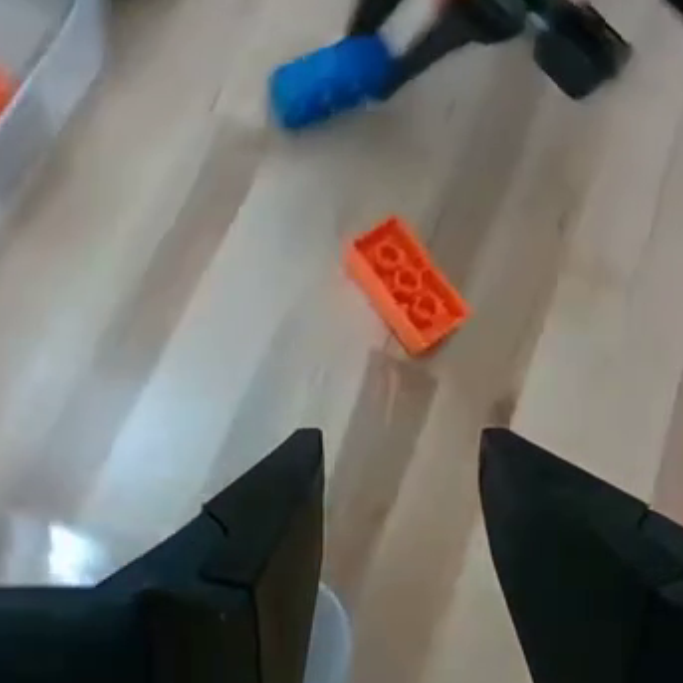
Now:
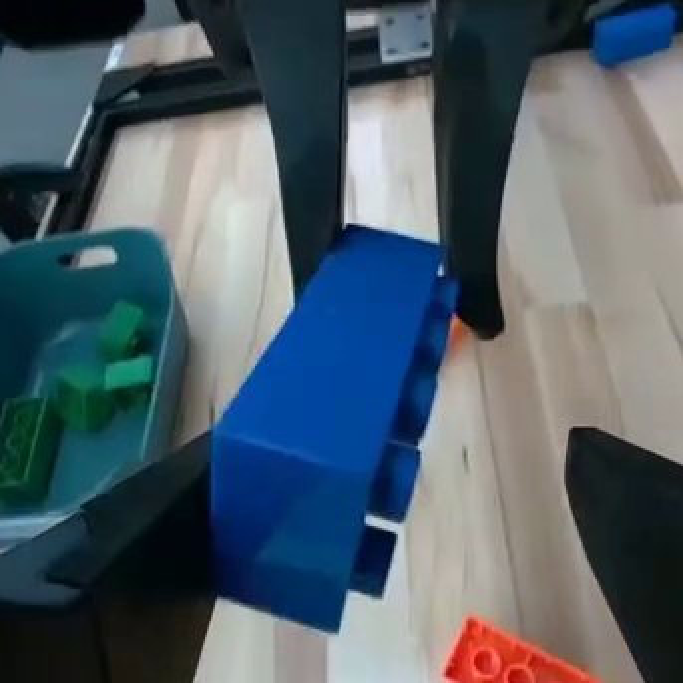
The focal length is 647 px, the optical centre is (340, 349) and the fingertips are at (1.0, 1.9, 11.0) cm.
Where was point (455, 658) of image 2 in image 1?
[368, 237]
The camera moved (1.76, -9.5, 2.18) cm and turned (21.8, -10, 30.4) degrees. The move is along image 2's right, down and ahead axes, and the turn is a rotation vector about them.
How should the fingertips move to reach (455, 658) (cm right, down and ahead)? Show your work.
In image 1: (368, 237)
Lens distortion: small
Without the rotation = (368, 237) rotated by (-21.8, 10, -30.4) degrees = (482, 446)
Parallax in y = 446 - 658 = -212 px
Pixels from centre = 446 - 349 = 97 px
Depth = (focal length * move down - pixels from centre * move ahead) / parallax = (647 * (-9.5) - 97 * 2.18) / (-212) = (-6146.5 - 211.46) / (-212) = -6357.96 / (-212) = 30.0 cm
Right of the camera = (x - centre x) * depth / focal length = (455 - 340) * 30.0 / 647 = 5.3 cm
Down from the camera = (y - centre y) * depth / focal length = (658 - 349) * 30.0 / 647 = 14.3 cm
From the fingertips = (right, down, depth) - fingertips = (5.3, 14.3, 30.0) - (1.0, 1.9, 11.0) = (4.3, 12.4, 19.0) cm
Between the fingers? no
